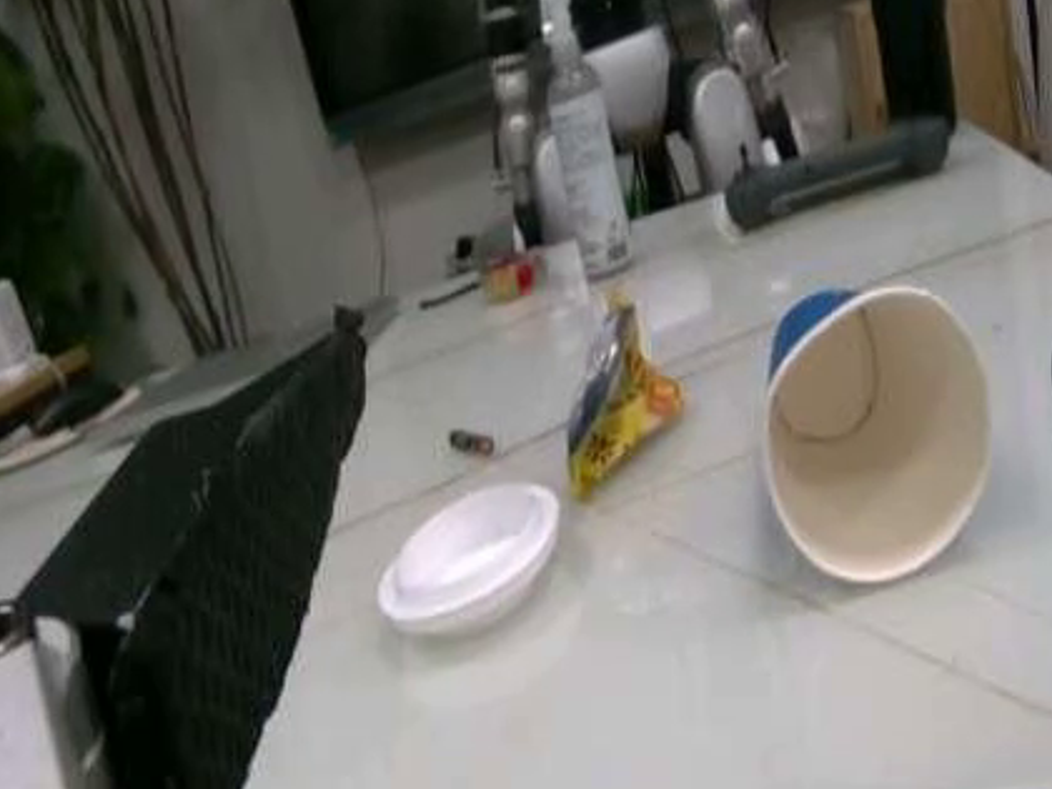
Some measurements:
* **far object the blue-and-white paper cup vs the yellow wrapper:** yellow wrapper
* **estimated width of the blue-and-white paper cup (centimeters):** 8.9
